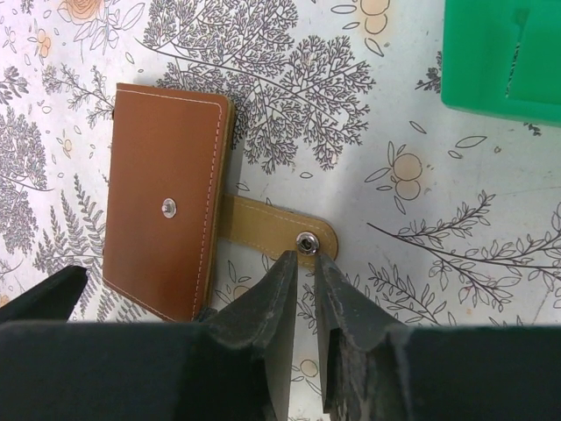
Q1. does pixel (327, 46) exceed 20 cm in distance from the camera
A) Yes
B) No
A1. B

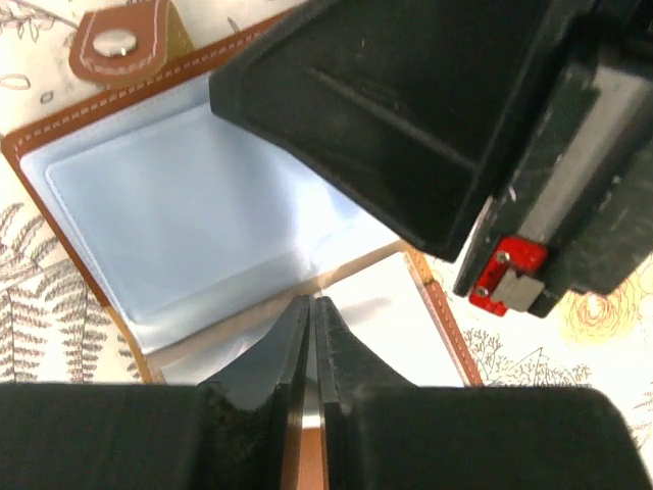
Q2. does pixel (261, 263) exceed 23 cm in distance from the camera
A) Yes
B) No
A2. B

